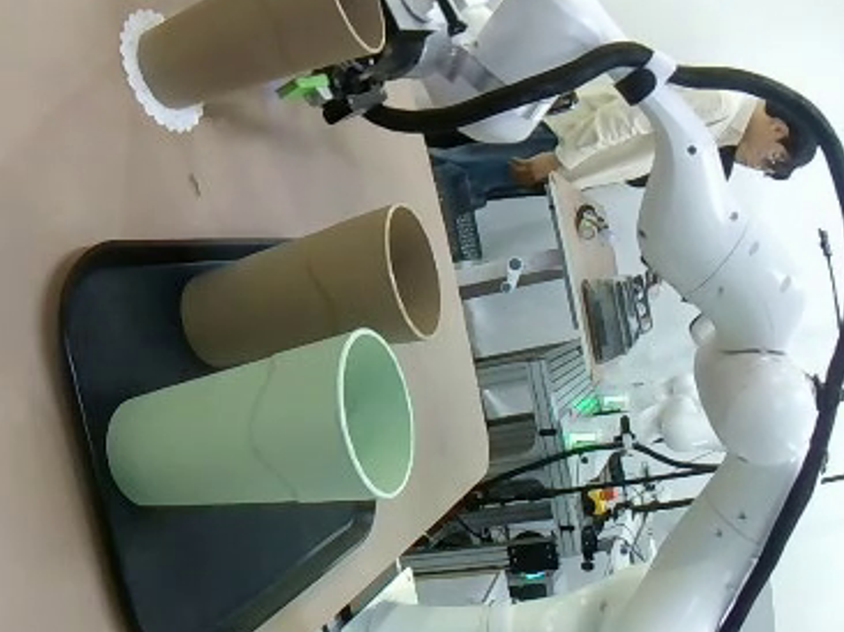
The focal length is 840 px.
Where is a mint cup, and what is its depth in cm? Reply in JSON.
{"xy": [310, 423], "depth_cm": 39.1}
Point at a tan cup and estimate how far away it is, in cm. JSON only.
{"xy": [296, 17], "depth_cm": 47.4}
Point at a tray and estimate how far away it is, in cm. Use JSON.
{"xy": [204, 573], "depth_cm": 52.1}
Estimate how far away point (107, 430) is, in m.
0.460
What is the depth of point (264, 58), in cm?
50.5
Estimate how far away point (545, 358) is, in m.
2.157
